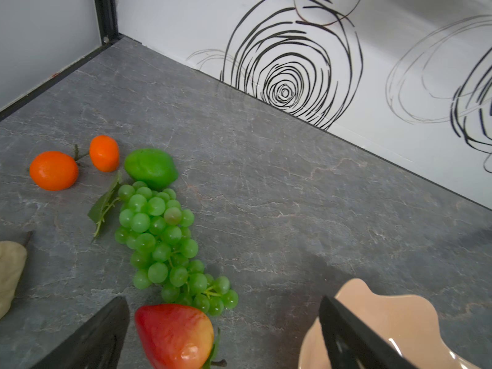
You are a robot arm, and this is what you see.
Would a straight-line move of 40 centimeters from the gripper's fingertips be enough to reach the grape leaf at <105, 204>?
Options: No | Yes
Yes
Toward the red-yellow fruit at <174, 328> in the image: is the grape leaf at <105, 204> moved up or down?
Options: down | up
down
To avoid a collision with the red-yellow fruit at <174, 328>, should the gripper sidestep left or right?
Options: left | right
right
